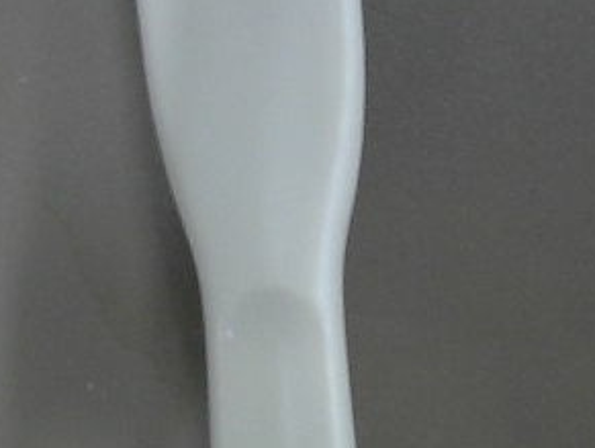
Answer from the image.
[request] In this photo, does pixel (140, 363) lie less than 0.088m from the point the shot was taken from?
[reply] No
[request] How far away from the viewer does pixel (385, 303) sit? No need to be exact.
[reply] About 0.21m from the camera.
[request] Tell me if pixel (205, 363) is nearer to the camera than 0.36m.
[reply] Yes
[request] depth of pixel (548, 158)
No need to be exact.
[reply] About 0.21m from the camera.
